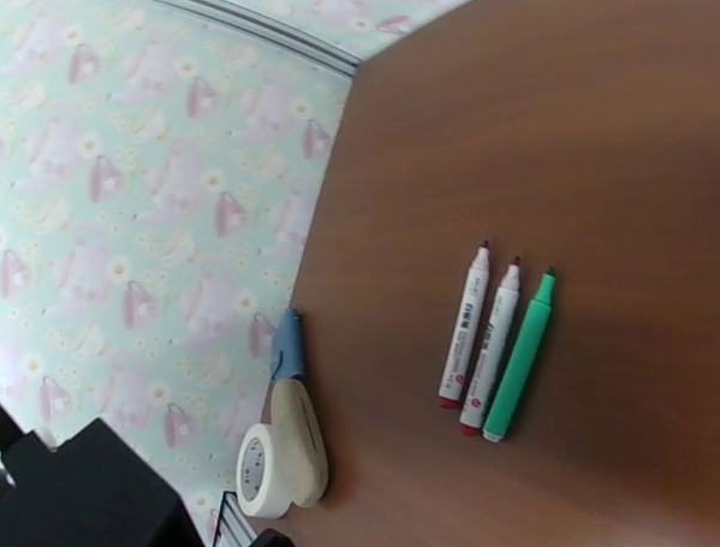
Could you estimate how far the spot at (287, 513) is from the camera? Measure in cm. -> 54.7 centimetres
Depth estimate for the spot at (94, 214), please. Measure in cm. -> 63.6 centimetres
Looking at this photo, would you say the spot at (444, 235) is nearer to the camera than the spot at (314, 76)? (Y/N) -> Y
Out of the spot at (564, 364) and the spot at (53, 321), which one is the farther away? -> the spot at (53, 321)
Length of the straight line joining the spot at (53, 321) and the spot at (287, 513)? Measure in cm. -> 41.4 centimetres
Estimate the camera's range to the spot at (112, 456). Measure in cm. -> 9.1 centimetres
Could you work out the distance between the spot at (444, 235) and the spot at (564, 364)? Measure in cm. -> 18.4 centimetres
